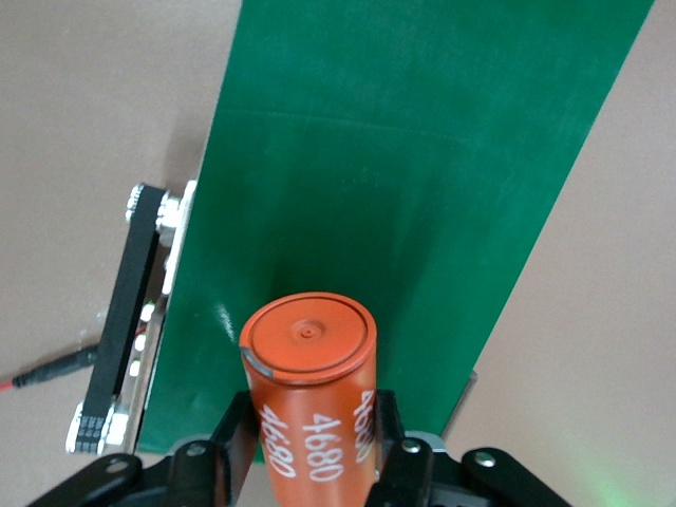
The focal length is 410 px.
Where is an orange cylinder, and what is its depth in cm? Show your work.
Pixel: (308, 343)
Edge pixels: (252, 399), (374, 399)
Size in the image = 374 - 252 = 122 px
Real size ≈ 4.0 cm
Depth = focal length × real size / size in the image = 410 × 4.0 / 122 = 13.4 cm
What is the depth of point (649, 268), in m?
0.300
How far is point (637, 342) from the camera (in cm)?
32.4
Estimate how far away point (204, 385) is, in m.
0.182
